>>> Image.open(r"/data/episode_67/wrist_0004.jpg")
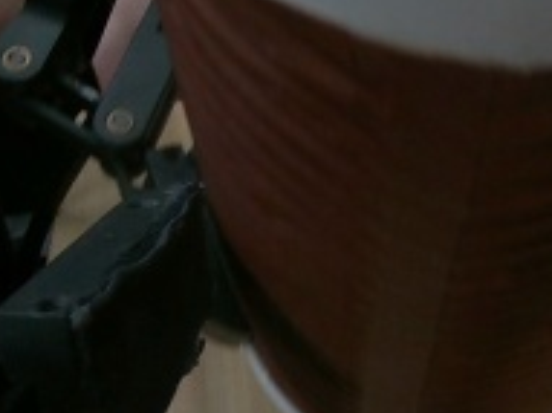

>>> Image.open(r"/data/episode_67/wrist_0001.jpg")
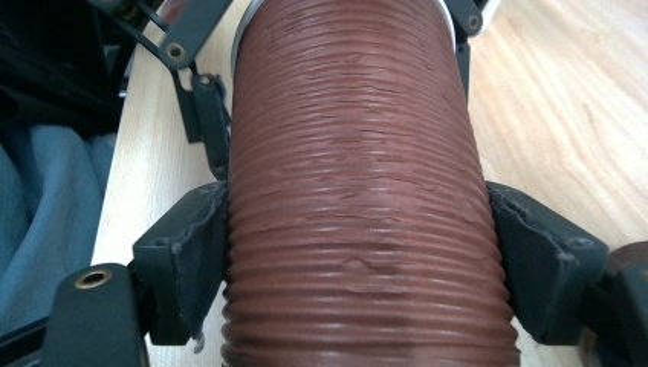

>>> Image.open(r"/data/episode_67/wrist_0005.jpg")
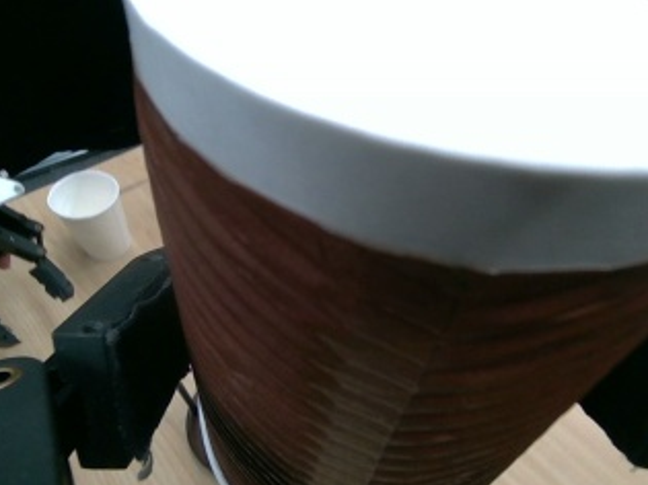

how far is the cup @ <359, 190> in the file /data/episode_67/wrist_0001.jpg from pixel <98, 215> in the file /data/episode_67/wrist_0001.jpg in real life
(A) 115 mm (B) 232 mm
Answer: B
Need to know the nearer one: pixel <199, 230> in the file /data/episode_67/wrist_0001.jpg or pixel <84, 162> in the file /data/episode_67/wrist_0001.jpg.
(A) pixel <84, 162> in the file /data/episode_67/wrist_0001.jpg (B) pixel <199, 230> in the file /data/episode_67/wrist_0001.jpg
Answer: B
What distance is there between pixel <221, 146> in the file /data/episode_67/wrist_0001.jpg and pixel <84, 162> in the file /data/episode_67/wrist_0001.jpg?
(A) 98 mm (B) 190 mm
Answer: B
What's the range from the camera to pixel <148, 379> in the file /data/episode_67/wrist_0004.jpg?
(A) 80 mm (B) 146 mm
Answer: A
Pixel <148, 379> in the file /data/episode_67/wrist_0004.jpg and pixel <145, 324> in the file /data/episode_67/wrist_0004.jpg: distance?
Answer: 7 mm
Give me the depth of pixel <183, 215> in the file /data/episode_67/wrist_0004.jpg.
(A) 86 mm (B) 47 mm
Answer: A
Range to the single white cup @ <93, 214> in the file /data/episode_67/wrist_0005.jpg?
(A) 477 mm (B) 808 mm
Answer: A
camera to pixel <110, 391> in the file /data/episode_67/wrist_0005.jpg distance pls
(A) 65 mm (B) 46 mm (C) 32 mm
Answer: A
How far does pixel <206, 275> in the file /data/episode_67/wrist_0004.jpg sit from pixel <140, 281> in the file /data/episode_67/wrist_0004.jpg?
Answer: 16 mm
